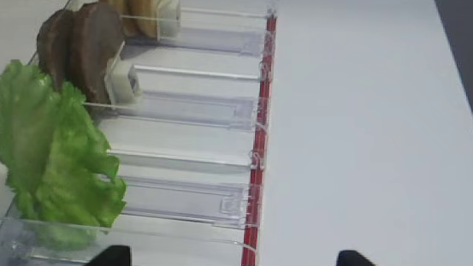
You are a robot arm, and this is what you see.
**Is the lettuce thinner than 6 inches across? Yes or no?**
Yes

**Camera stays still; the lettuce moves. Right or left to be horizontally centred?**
Right

